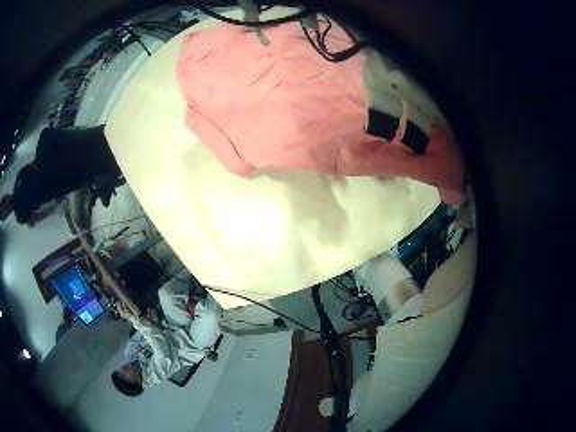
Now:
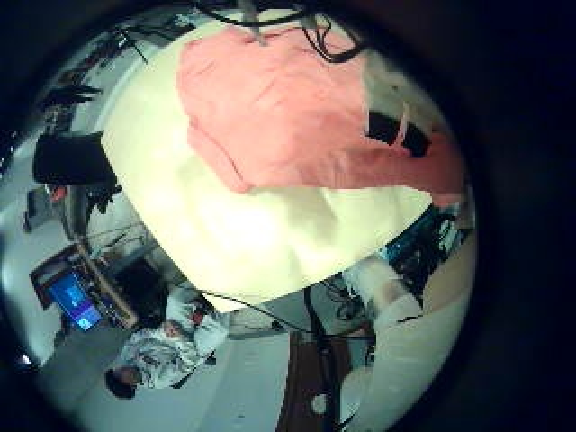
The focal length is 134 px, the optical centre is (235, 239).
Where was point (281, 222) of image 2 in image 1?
[292, 212]
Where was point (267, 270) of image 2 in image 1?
[274, 265]
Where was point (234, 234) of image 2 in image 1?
[241, 225]
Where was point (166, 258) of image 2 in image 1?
[170, 251]
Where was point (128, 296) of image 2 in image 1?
[130, 289]
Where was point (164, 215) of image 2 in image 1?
[167, 204]
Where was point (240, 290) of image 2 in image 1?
[245, 286]
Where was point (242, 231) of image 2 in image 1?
[249, 222]
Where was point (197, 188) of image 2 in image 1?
[201, 175]
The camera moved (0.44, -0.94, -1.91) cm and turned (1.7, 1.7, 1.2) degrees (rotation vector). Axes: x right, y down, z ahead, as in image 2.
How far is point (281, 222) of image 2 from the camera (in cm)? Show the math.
Match in image 1: (292, 212)
Lens distortion: small
Corrected for the turn = (292, 212) rotated by (-1.7, -1.7, -1.2) degrees = (287, 215)
Shift in y = 215 - 222 = -7 px, too small to triangulate
Depth by eye: about 24.0 cm
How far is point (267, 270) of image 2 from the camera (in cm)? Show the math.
Match in image 1: (274, 265)
Lens distortion: small
Corrected for the turn = (274, 265) rotated by (-1.7, -1.7, -1.2) degrees = (271, 268)
Shift in x = 271 - 267 = 4 px, too small to triangulate
Depth by eye: about 29.2 cm
